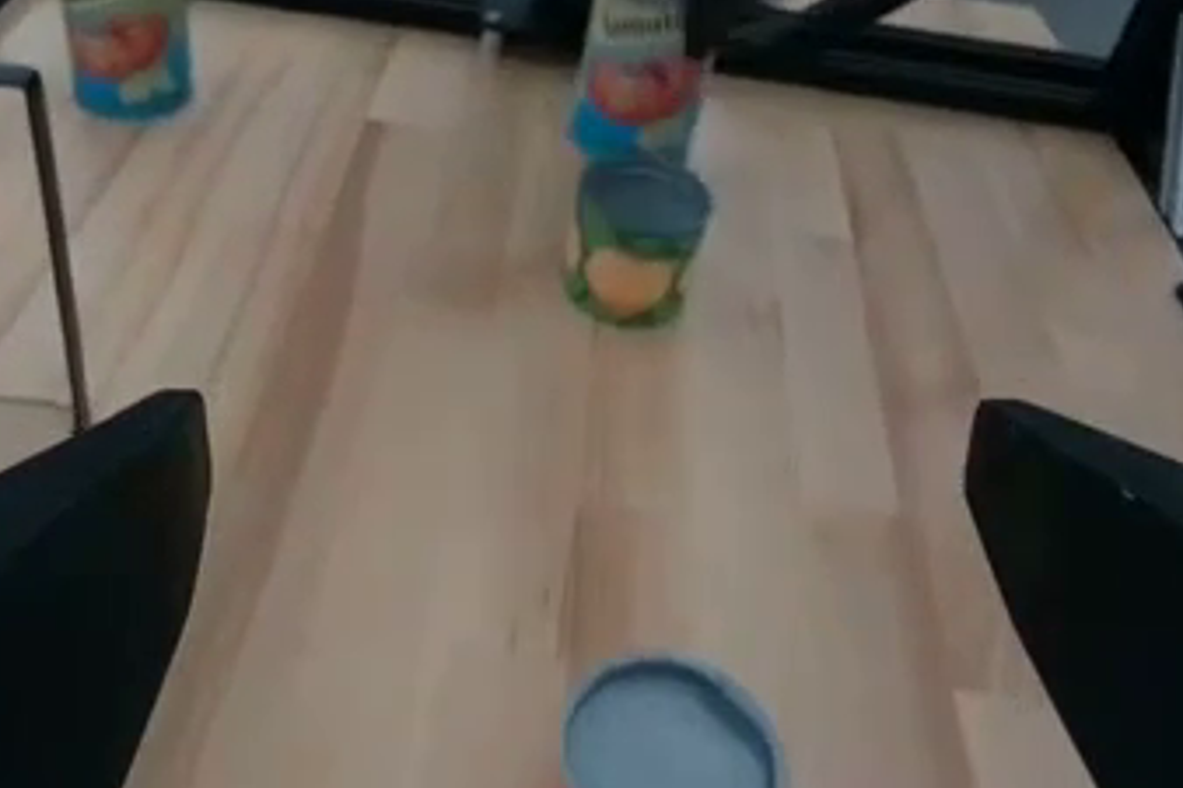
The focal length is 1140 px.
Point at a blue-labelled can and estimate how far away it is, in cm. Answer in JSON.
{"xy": [638, 89], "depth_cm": 57.0}
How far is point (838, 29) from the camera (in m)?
0.74
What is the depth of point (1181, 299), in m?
0.61
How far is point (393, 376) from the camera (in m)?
0.50
